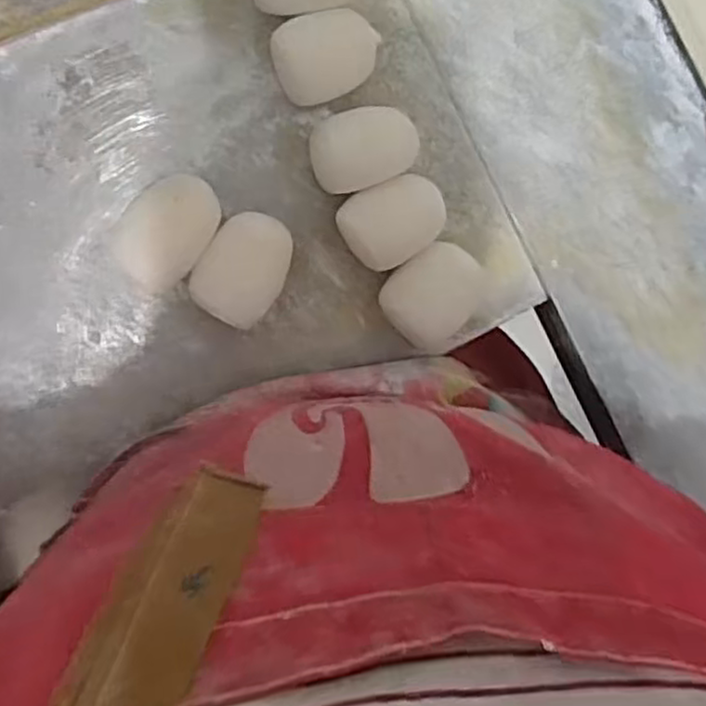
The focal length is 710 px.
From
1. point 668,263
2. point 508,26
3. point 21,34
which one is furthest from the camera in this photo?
point 668,263

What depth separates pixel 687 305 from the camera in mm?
501

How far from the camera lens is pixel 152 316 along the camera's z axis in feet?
1.47

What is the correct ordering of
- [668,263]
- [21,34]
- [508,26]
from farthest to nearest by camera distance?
[668,263]
[508,26]
[21,34]

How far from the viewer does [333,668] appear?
24.2cm

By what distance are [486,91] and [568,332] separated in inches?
6.69

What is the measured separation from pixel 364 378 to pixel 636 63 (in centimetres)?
28.5

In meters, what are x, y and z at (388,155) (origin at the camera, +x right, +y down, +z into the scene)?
(0.022, -0.122, 0.417)

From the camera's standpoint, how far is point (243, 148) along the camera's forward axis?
0.43m

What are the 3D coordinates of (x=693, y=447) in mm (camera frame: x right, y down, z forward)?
(226, 55, 518)

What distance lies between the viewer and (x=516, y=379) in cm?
58.3

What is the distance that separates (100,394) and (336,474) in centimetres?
19.9

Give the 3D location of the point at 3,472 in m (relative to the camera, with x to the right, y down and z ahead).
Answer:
(-0.219, 0.069, 0.459)

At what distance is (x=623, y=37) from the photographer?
0.46 metres

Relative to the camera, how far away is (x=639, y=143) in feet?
1.56

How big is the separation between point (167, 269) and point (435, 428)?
0.18 m

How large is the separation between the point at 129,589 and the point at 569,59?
1.345 feet

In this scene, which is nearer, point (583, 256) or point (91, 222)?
point (91, 222)

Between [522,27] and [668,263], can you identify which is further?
[668,263]

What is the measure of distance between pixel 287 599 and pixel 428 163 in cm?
29.0

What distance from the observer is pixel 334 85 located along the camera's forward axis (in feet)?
1.33

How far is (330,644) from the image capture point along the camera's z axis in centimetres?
24.7

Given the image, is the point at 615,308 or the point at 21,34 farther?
the point at 615,308
